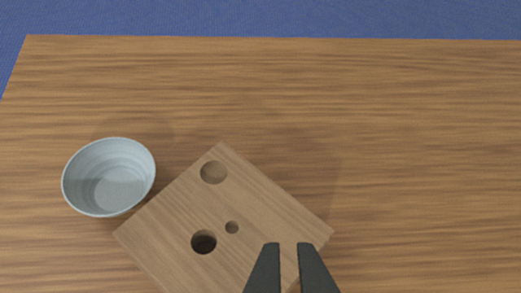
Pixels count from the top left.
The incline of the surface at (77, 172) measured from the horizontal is 63°.
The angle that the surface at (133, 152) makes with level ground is 64°.
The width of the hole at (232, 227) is 11mm.
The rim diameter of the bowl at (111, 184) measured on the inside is 78mm.
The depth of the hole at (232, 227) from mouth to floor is 6mm.
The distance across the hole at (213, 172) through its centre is 23mm.
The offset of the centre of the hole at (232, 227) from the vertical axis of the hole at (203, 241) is 24mm.
